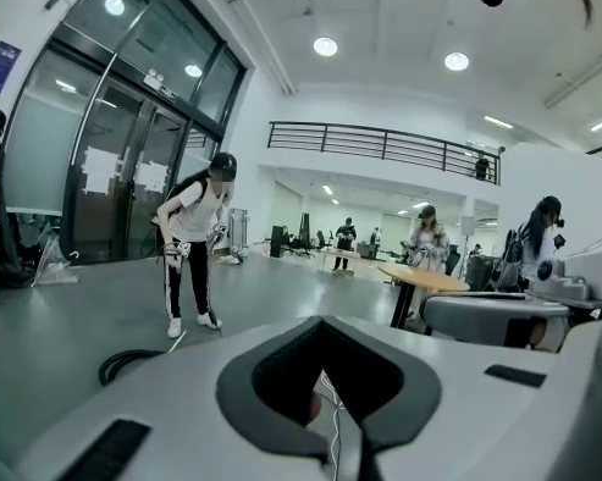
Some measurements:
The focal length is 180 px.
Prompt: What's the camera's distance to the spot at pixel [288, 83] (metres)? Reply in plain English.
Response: From the viewpoint of this photo, the spot at pixel [288, 83] is 3.899 m away.

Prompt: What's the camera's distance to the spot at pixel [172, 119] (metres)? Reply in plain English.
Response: From the viewpoint of this photo, the spot at pixel [172, 119] is 2.346 m away.

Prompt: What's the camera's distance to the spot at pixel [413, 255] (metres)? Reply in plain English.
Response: From the viewpoint of this photo, the spot at pixel [413, 255] is 2.138 m away.

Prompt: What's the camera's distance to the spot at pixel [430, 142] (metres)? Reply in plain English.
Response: From the viewpoint of this photo, the spot at pixel [430, 142] is 3.344 m away.

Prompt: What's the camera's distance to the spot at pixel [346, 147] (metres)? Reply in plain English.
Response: From the viewpoint of this photo, the spot at pixel [346, 147] is 3.941 m away.

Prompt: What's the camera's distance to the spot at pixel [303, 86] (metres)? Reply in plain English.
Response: From the viewpoint of this photo, the spot at pixel [303, 86] is 4.129 m away.

